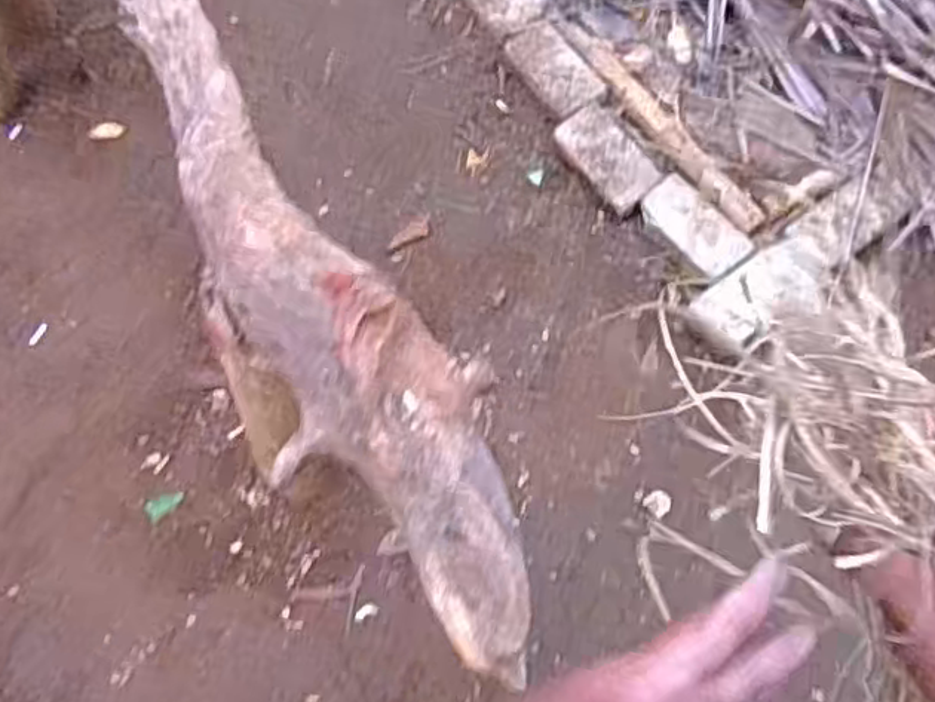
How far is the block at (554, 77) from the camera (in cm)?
183.9
